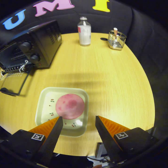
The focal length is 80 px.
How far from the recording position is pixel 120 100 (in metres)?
0.203

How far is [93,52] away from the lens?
31.3 centimetres

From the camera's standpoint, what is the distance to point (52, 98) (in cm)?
21.5

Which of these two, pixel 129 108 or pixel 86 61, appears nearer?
pixel 129 108

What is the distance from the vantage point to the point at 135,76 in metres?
0.242

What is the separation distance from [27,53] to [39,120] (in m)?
0.246

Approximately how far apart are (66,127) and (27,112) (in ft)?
0.480

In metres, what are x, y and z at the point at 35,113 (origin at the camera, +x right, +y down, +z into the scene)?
(-0.152, 0.107, 0.188)

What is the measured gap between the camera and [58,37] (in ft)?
0.942

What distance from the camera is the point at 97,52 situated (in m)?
0.313

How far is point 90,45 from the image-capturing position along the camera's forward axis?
13.69 inches

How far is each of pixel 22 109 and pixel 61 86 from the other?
0.587ft

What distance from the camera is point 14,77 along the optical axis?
269 mm

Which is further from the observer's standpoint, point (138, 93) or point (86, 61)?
point (86, 61)

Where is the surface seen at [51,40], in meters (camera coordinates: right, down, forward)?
(-0.119, -0.190, 0.224)

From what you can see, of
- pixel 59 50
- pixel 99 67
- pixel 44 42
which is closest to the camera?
pixel 44 42

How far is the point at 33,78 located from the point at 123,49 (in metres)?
0.463

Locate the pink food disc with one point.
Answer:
(70, 106)
